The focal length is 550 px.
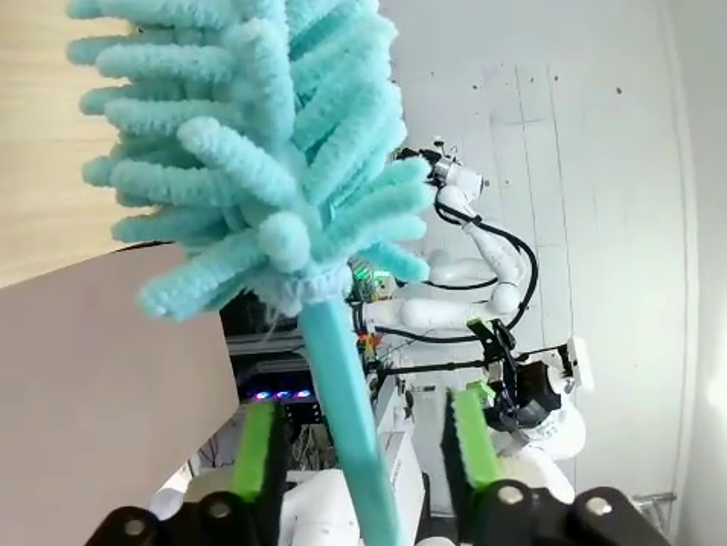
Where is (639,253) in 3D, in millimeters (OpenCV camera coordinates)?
(1720, -129, 3171)

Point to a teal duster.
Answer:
(259, 115)

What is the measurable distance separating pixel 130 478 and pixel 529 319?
3076mm

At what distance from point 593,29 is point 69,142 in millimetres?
3383

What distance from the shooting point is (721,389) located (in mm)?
2805

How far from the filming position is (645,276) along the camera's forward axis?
10.485ft

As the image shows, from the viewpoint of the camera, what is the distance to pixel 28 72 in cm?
21.3

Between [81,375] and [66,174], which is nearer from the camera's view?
[66,174]

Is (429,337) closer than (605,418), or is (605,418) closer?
(429,337)

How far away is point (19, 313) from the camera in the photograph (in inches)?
22.04

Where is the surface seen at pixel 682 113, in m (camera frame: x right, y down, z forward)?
(1.929, -0.983, 2.894)

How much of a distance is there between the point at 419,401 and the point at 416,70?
1978 mm

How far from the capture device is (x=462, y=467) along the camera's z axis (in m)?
0.12

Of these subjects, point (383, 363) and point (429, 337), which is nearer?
point (429, 337)

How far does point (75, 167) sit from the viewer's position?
9.65 inches

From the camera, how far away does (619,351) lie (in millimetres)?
3367

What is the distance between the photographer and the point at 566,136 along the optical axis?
3110 millimetres

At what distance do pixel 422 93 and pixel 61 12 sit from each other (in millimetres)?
3207
